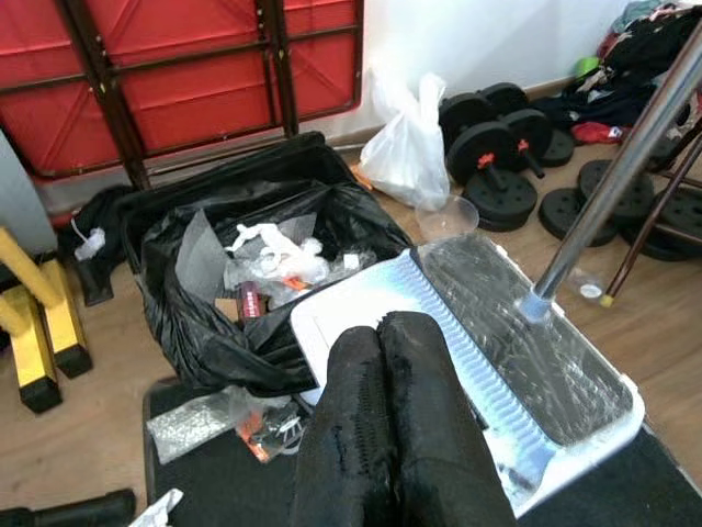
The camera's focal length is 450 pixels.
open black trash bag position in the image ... (221, 318)
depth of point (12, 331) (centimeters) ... 93.3
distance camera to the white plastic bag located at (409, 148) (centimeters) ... 123.3
